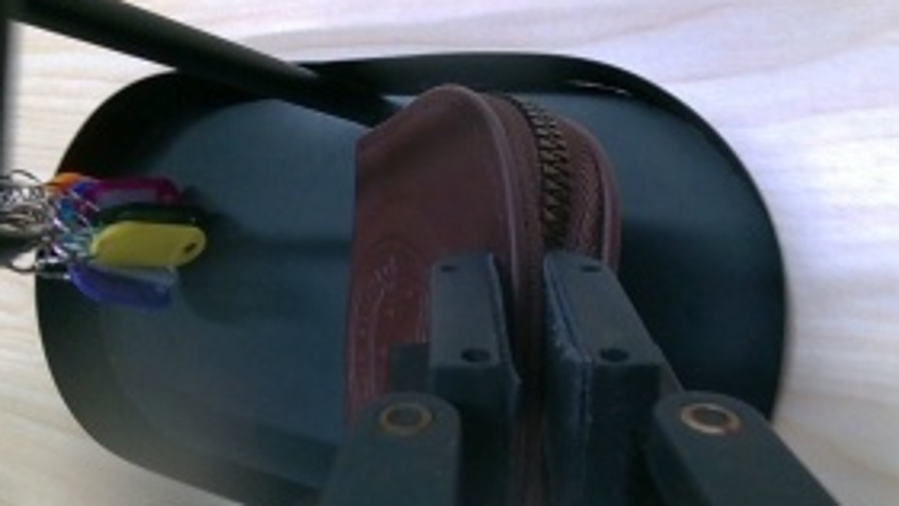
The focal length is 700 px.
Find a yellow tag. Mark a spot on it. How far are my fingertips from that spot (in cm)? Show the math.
Where the fingertips would meet: at (508, 305), depth ≈ 11.2 cm
Yellow tag: at (155, 244), depth ≈ 26.9 cm
Ahead = object depth − fingertip depth = 26.9 − 11.2 = 15.7 cm
Right of the fingertips ≈ -12.4 cm
Down from the fingertips ≈ -1.4 cm
Straight-line distance = √(ahead² + right² + down²) = √(15.7² + (-12.4)² + (-1.4)²) = 20.1 cm
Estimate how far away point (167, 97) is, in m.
0.287
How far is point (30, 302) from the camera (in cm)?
35.1
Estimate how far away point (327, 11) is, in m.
0.271
